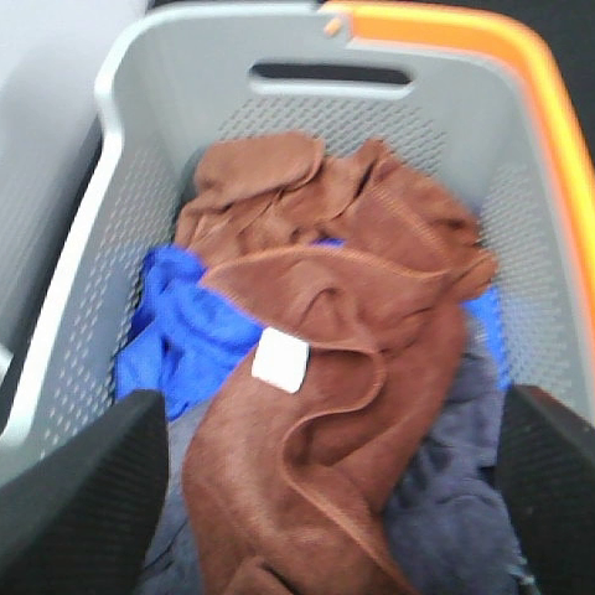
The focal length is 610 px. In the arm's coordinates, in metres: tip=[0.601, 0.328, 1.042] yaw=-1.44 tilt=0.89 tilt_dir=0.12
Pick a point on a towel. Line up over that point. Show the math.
Towel: at (346, 311)
Where the gripper would land: (317, 543)
Gap right in the picture ≈ 0.016 m
Gap up in the picture ≈ 0.126 m
Picture right, in the arm's axes = (cos(yaw), sin(yaw)) = (cos(-1.44), sin(-1.44)) = (0.130, -0.991)
Picture up, in the arm's axes = (-sin(yaw), cos(yaw)) = (0.991, 0.130)
Move = gap right × picture right + gap up × picture up = 0.016 × (0.130, -0.991) + 0.126 × (0.991, 0.130) = (0.127, 0.001) m
Goal = tip + move = (0.601, 0.328) + (0.127, 0.001) = (0.728, 0.329) m
Length of the move = √(0.127² + 0.001²) = 0.127 m
Already lined up (within 0.02 m)? 0.127 ≥ 0.02, so no
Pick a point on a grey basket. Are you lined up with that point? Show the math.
Grey basket: at (186, 74)
Where the gripper would land: (317, 543)
Gap right in the picture ≈ -0.095 m
Gap up in the picture ≈ 0.296 m
Picture right, in the arm's axes = (cos(yaw), sin(yaw)) = (cos(-1.44), sin(-1.44)) = (0.130, -0.991)
Picture up, in the arm's axes = (-sin(yaw), cos(yaw)) = (0.991, 0.130)
Move = gap right × picture right + gap up × picture up = -0.095 × (0.130, -0.991) + 0.296 × (0.991, 0.130) = (0.281, 0.133) m
Goal = tip + move = (0.601, 0.328) + (0.281, 0.133) = (0.882, 0.461) m
Length of the move = √(0.281² + 0.133²) = 0.311 m
Lined up (within 0.02 m)? 0.311 ≥ 0.02, so no
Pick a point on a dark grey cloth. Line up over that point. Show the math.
Dark grey cloth: at (458, 497)
Where the gripper would land: (317, 543)
Gap right in the picture ≈ 0.075 m
Gap up in the picture ≈ 0.026 m
Picture right, in the arm's axes = (cos(yaw), sin(yaw)) = (cos(-1.44), sin(-1.44)) = (0.130, -0.991)
Picture up, in the arm's axes = (-sin(yaw), cos(yaw)) = (0.991, 0.130)
Move = gap right × picture right + gap up × picture up = 0.075 × (0.130, -0.991) + 0.026 × (0.991, 0.130) = (0.036, -0.071) m
Goal = tip + move = (0.601, 0.328) + (0.036, -0.071) = (0.637, 0.257) m
Length of the move = √(0.036² + (-0.071)²) = 0.080 m
Already lined up (within 0.02 m)? 0.080 ≥ 0.02, so no
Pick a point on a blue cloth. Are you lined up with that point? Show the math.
Blue cloth: at (179, 327)
Where the gripper would land: (317, 543)
Gap right in the picture ≈ -0.089 m
Gap up in the picture ≈ 0.130 m
Picture right, in the arm's axes = (cos(yaw), sin(yaw)) = (cos(-1.44), sin(-1.44)) = (0.130, -0.991)
Picture up, in the arm's axes = (-sin(yaw), cos(yaw)) = (0.991, 0.130)
Move = gap right × picture right + gap up × picture up = -0.089 × (0.130, -0.991) + 0.130 × (0.991, 0.130) = (0.117, 0.105) m
Goal = tip + move = (0.601, 0.328) + (0.117, 0.105) = (0.718, 0.433) m
Length of the move = √(0.117² + 0.105²) = 0.157 m
Lined up (within 0.02 m)? 0.157 ≥ 0.02, so no
